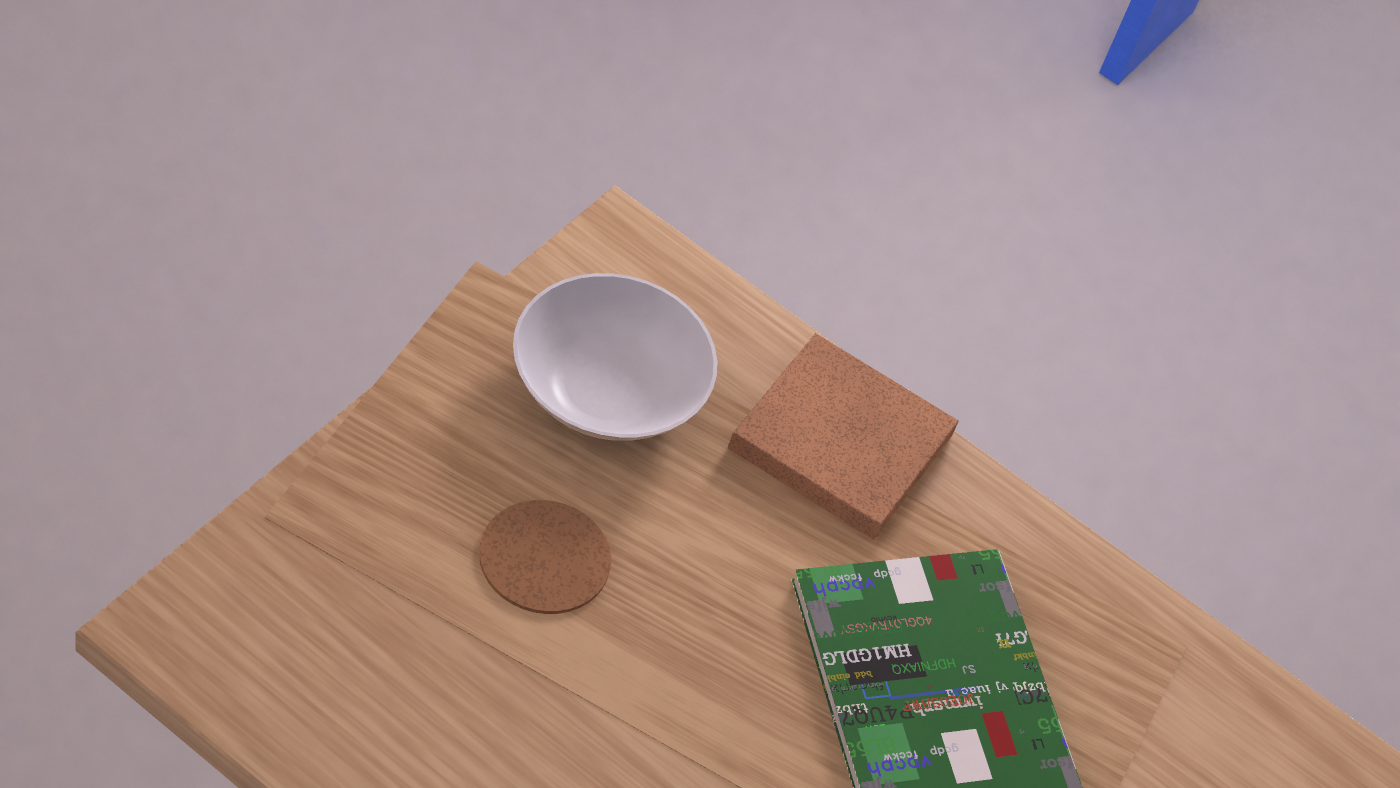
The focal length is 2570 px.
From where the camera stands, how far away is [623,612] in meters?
1.83

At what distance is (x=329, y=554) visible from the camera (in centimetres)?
181.5

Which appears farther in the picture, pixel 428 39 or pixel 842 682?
pixel 428 39

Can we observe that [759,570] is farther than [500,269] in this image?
No

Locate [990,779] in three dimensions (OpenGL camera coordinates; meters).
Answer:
(0.203, -0.269, -1.789)

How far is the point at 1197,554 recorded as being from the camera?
3.10 metres

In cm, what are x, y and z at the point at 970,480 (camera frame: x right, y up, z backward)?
(20.7, -6.6, -196.3)

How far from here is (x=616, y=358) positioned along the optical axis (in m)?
1.96

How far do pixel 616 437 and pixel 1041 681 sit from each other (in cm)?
35.4

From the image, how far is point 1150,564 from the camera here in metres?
3.08

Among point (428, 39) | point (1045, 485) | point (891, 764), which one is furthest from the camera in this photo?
point (428, 39)

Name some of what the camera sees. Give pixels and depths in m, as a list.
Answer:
- coaster (545, 556): 1.843 m

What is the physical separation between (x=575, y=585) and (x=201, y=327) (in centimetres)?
131.3

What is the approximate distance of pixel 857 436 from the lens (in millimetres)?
1940

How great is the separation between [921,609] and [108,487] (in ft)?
4.27

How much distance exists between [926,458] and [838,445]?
0.07m

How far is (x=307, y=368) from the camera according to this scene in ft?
9.91

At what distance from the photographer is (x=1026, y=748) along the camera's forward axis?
181.0 centimetres
